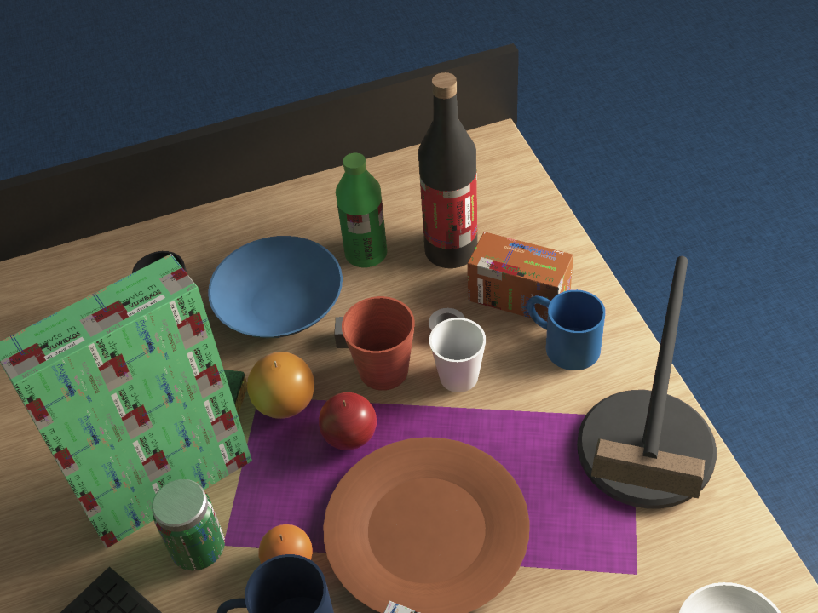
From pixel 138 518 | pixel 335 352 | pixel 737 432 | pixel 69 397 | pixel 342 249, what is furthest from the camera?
pixel 737 432

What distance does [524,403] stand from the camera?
1.377 m

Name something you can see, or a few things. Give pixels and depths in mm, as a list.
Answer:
- bottle (360,214): 1462 mm
- mug (573,317): 1431 mm

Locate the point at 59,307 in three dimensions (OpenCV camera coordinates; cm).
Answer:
(-49.2, 0.2, 152.8)

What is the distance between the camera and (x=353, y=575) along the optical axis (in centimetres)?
122.2

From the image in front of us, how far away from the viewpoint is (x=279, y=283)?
1528 mm

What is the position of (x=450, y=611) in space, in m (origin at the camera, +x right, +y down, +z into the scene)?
(0.045, 0.333, 1.185)

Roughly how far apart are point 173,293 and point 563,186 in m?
1.975

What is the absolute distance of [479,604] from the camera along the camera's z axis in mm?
1188

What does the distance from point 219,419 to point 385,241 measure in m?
0.408

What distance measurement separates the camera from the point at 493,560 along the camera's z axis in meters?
1.227

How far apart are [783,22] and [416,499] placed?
259.6cm

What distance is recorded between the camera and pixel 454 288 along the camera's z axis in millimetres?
1509

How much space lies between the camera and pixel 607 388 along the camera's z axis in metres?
1.384

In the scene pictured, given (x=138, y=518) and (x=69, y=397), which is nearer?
(x=69, y=397)

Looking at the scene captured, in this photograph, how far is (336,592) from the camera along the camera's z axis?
1224 mm

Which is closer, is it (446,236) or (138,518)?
(138,518)

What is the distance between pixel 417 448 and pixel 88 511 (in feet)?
1.277
